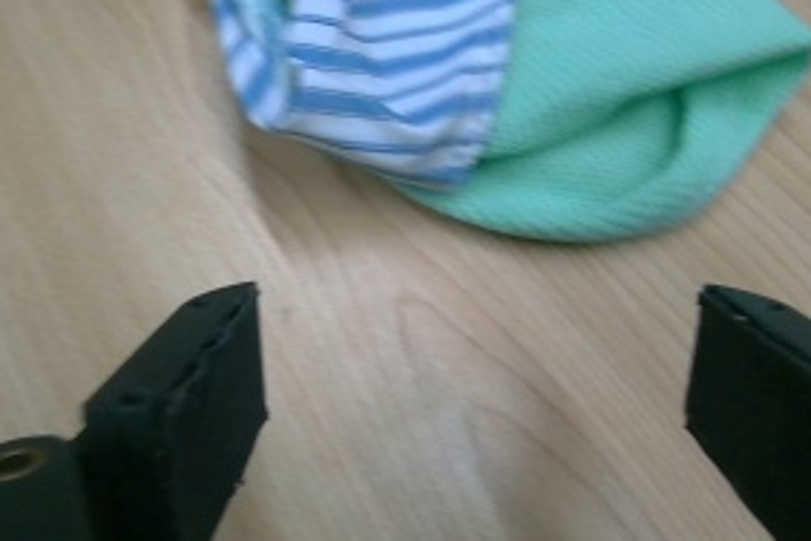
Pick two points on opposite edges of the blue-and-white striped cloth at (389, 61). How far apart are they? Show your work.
True span ~ 6.2 cm
Endpoints: (228, 61), (504, 61)
Span in the image = 504 - 228 = 276 px
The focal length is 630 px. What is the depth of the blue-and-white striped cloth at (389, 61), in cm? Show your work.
Distance = focal length * true span / span in the image = 630 * 6.2 / 276 = 14.2 cm
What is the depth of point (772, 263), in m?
0.16
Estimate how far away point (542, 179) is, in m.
0.15
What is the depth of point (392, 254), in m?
0.14
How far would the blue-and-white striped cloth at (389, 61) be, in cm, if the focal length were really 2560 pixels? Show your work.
Distance = focal length * true span / span in the image = 2560 * 6.2 / 276 = 57.5 cm
